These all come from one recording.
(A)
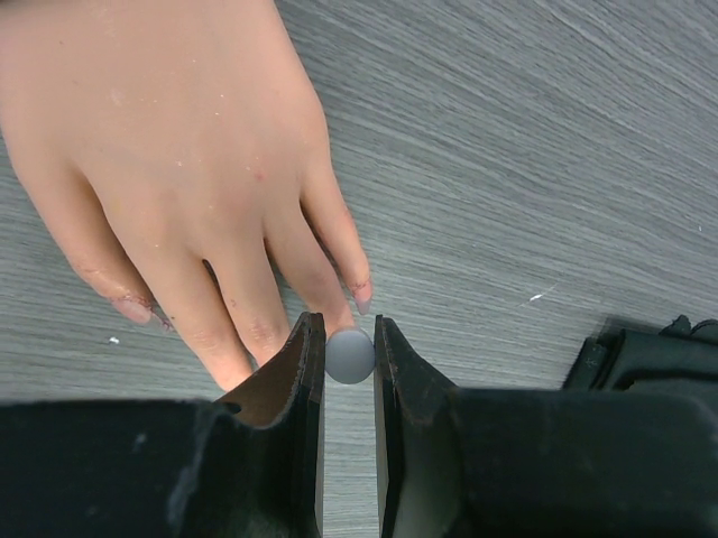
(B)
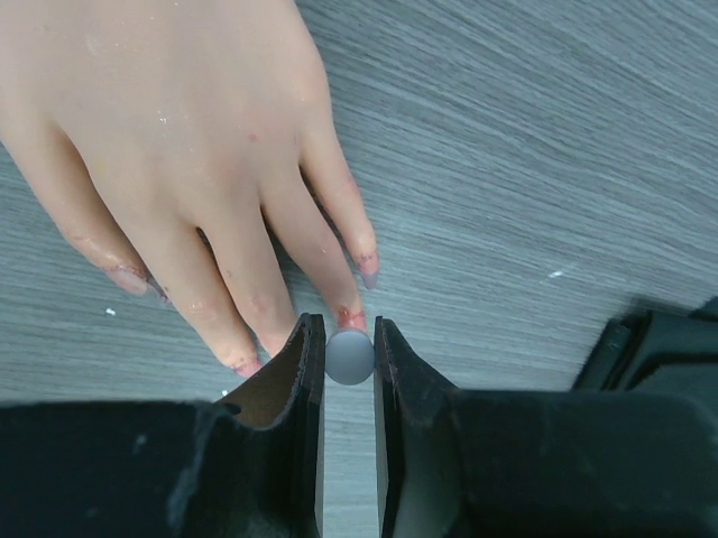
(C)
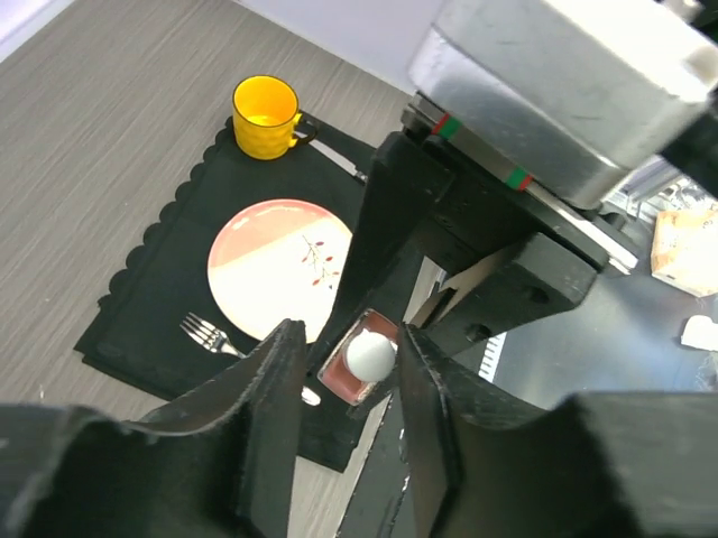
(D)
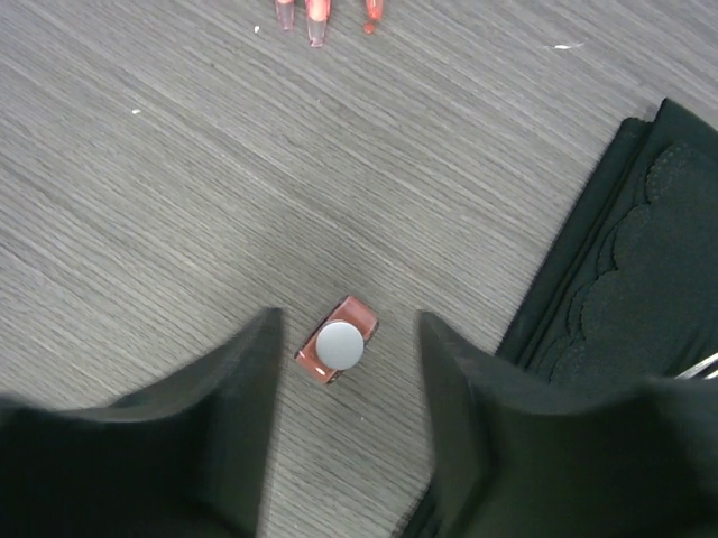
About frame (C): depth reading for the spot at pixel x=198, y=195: 61.4 cm
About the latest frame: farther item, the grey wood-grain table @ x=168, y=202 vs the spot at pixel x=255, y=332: The grey wood-grain table @ x=168, y=202
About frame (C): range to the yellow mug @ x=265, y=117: 63.7 cm
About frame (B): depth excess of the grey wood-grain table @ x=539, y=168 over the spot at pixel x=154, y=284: 3.8 cm
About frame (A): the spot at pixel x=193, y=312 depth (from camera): 13.7 cm
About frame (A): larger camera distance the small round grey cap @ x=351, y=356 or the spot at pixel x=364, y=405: The spot at pixel x=364, y=405
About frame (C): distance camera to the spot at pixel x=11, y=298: 51.9 cm
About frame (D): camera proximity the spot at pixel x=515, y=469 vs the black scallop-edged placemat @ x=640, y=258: The spot at pixel x=515, y=469
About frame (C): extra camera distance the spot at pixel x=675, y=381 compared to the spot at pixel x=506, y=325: 56.1 cm
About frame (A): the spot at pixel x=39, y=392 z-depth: 15.9 cm
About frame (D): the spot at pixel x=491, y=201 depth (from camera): 21.9 cm
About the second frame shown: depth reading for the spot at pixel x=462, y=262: 19.1 cm
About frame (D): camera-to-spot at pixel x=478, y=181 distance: 22.0 cm
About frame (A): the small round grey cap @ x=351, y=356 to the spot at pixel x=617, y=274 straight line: 18.0 cm
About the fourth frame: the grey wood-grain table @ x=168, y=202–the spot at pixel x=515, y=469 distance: 19.3 cm
